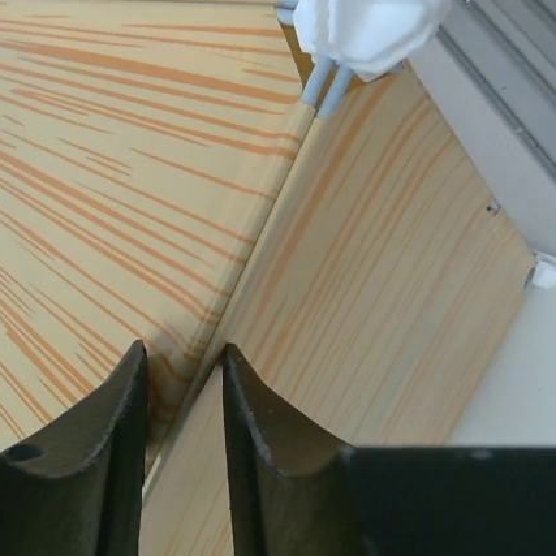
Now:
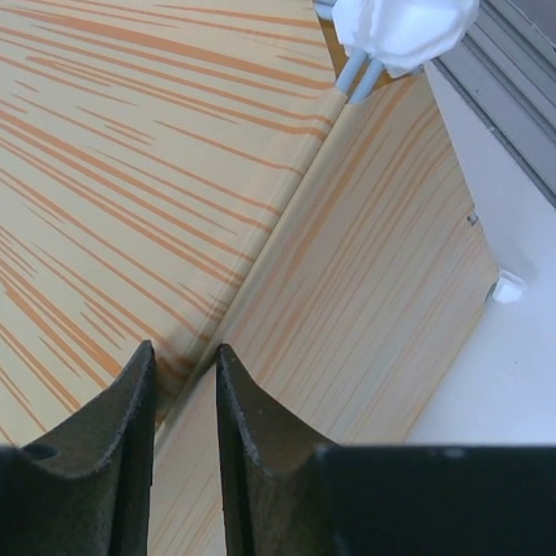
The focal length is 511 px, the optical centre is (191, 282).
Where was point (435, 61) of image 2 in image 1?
[460, 55]
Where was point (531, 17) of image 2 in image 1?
out of view
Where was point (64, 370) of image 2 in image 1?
hidden
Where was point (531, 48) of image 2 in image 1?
out of view
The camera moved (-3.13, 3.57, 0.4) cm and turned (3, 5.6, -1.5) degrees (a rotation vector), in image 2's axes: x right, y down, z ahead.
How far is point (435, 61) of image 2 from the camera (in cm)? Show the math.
Match in image 1: (460, 55)
Lens distortion: small
With the camera's turn undone = (460, 55) rotated by (-3, -5.6, 1.5) degrees = (399, 102)
Shift in y = 102 − 61 = 41 px
Pixels from centre = 102 − 282 = -180 px
Depth = (focal length × move down − pixels from centre × move ahead) / shift = (511 × 3.57 − (-180) × 0.4) / 41 = (1824.27 − (-72)) / 41 = 1896.27 / 41 = 46.3 cm
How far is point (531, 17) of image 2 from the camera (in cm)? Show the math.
Match in image 1: out of view, so can't triangulate
Depth by eye ≈ 43.6 cm
